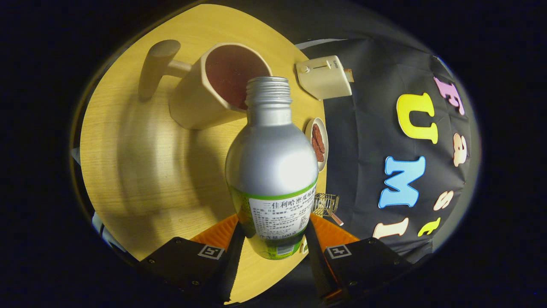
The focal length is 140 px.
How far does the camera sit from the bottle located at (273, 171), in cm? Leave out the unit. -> 7
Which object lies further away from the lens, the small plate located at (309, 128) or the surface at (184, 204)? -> small plate located at (309, 128)
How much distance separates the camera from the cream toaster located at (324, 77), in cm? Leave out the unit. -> 34
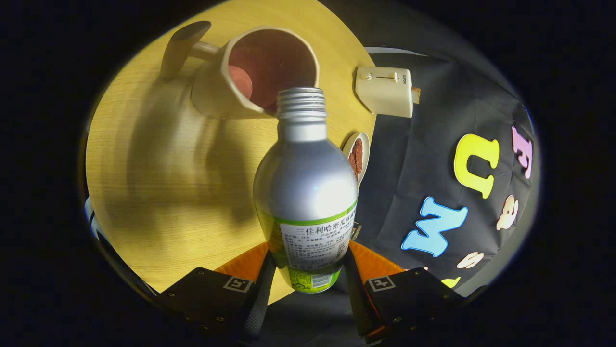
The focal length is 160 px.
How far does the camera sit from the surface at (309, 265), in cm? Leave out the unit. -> 9
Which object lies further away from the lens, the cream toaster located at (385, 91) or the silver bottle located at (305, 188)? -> cream toaster
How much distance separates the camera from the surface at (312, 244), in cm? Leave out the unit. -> 8
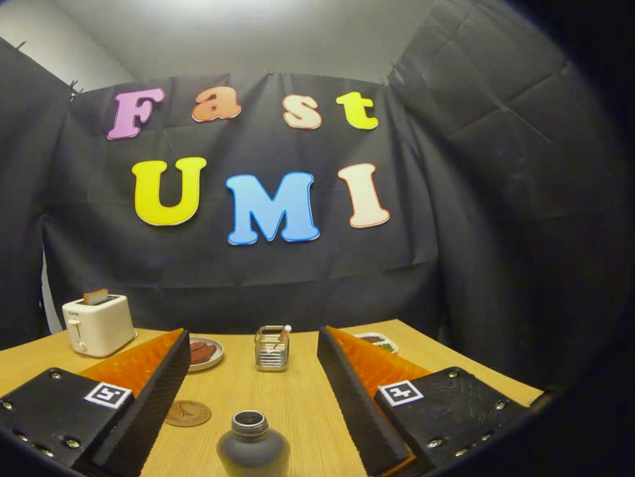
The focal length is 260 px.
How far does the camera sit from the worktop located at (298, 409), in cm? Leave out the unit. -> 35
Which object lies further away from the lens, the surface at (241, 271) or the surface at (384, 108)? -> surface at (384, 108)
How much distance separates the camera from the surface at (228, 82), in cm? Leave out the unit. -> 98
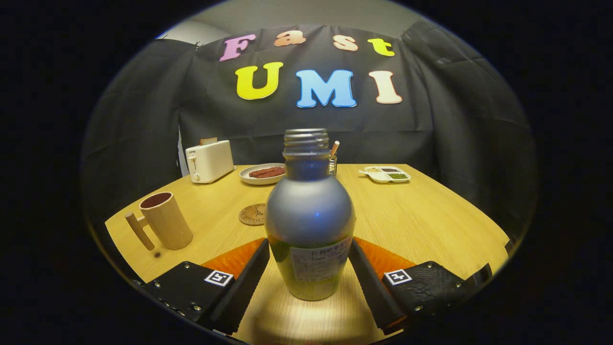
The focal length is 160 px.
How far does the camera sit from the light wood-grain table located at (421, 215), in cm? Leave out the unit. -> 28
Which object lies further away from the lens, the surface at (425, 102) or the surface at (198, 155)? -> surface at (425, 102)
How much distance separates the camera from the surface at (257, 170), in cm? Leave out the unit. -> 63
